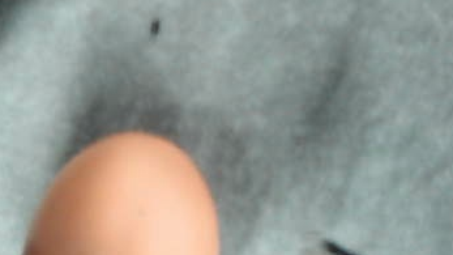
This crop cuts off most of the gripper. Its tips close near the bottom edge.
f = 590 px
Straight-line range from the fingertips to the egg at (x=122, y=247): 16 millimeters.
